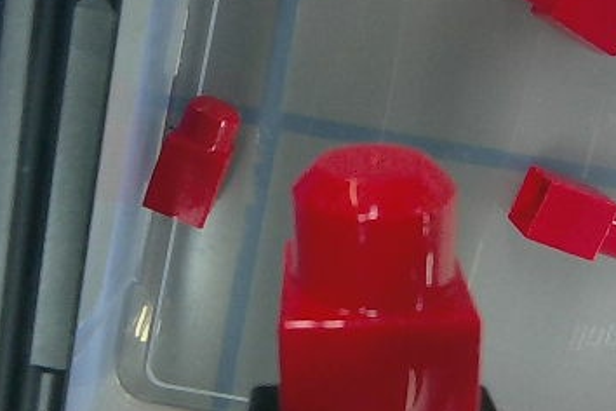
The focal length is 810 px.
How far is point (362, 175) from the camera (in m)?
0.14
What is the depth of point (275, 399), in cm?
14.8
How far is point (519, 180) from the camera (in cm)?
38.6
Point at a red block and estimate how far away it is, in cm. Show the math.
Pixel: (380, 319)
Endpoints: (281, 342), (479, 342)
Size in the image = 479 − 281 = 198 px
Actual size ≈ 3.3 cm
Distance from the camera = focal length × actual size / size in the image = 810 × 3.3 / 198 = 13.5 cm
